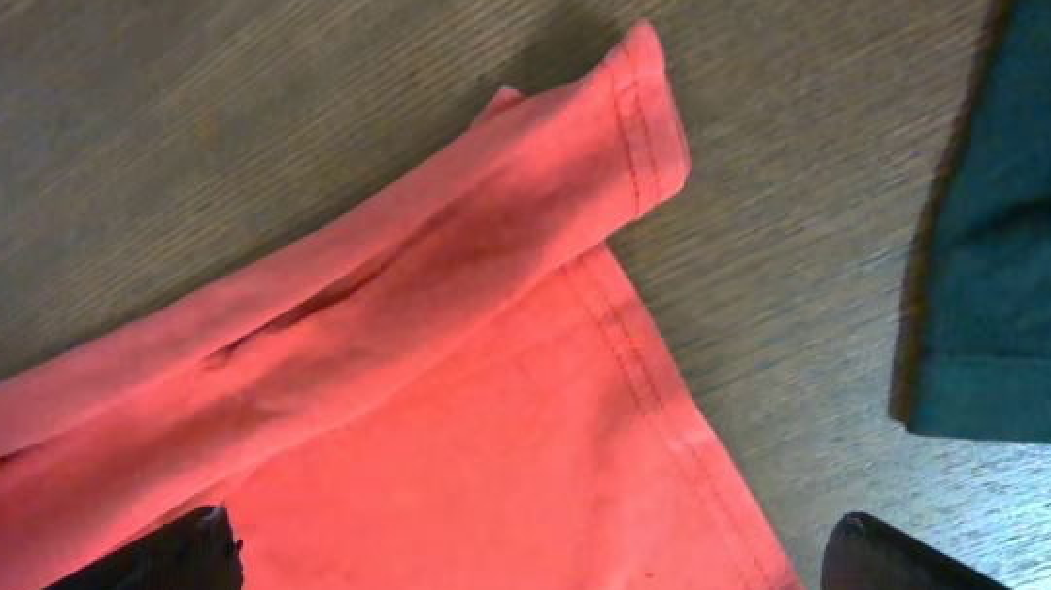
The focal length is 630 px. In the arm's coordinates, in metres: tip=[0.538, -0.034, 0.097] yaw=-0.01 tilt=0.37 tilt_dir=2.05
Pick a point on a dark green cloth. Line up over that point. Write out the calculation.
Dark green cloth: pixel (1038, 330)
Spot straight below the gripper: (591, 393)
Offset right in the image ≈ 0.119 m
Offset up in the image ≈ 0.022 m
Image right, in the arm's axes = (cos(yaw), sin(yaw)) = (cos(-0.01), sin(-0.01)) = (1.000, -0.010)
Image up, in the arm's axes = (-sin(yaw), cos(yaw)) = (0.010, 1.000)
Move = offset right × image right + offset up × image up = 0.119 × (1.000, -0.010) + 0.022 × (0.010, 1.000) = (0.119, 0.021) m
New position = tip + move = (0.538, -0.034) + (0.119, 0.021) = (0.657, -0.013) m
Distance to move = √(0.119² + 0.021²) = 0.121 m
Lined up to begin with (within 0.02 m)? 0.121 ≥ 0.02, so no
